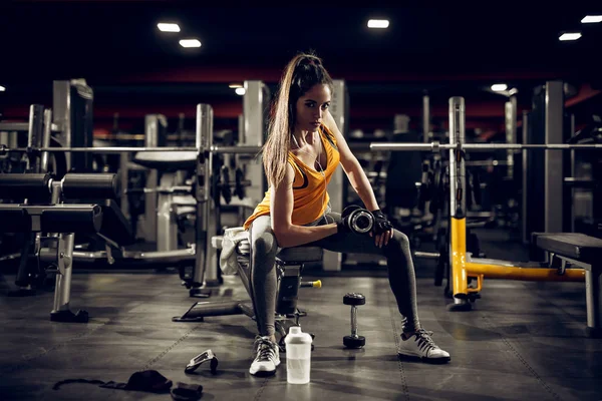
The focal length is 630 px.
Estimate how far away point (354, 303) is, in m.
2.484
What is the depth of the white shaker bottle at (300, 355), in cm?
197.9
